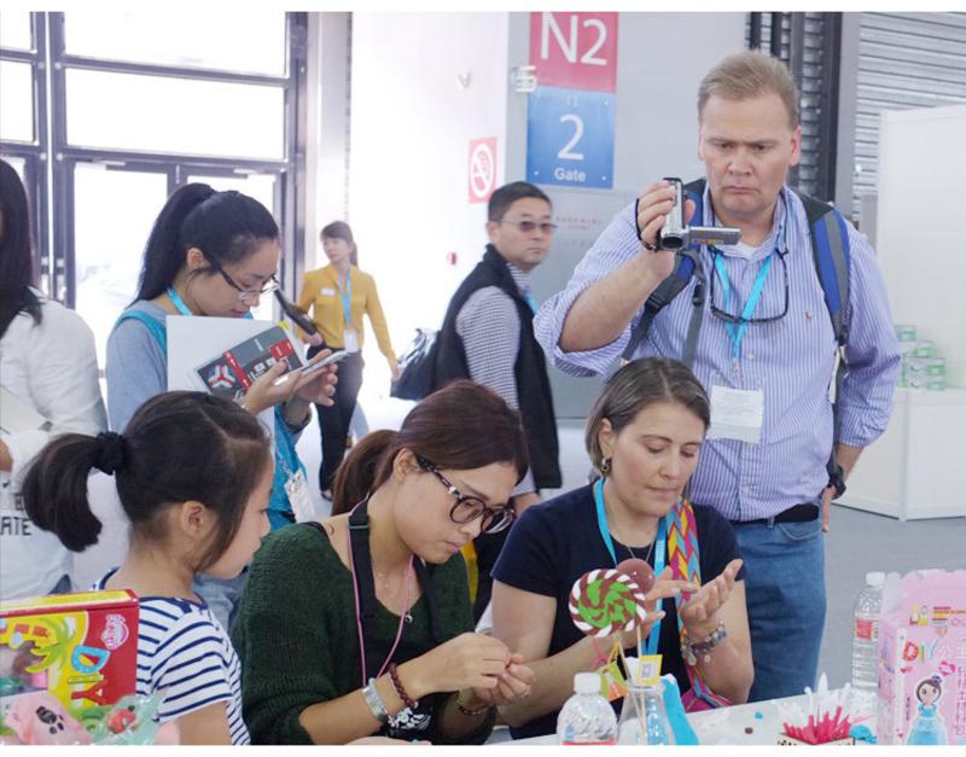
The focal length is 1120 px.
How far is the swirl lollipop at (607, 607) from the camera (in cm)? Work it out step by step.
Opposite edges: (568, 603), (645, 603)
Real size ≈ 11.5 cm
Apparent size = 645 - 568 = 77 px
Distance from the camera = focal length × real size / apparent size = 1120 × 11.5 / 77 = 167.3 cm
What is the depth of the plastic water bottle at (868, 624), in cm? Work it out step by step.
Opposite edges: (872, 571), (862, 690)
Real size ≈ 19.2 cm
Apparent size = √((872 - 862)² + (690 - 571)²) = 119 px
Distance from the camera = focal length × real size / apparent size = 1120 × 19.2 / 119 = 180.7 cm
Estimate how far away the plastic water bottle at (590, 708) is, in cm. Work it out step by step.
Opposite edges: (587, 672), (587, 744)
Real size ≈ 9.3 cm
Apparent size = 744 - 672 = 72 px
Distance from the camera = focal length × real size / apparent size = 1120 × 9.3 / 72 = 144.7 cm
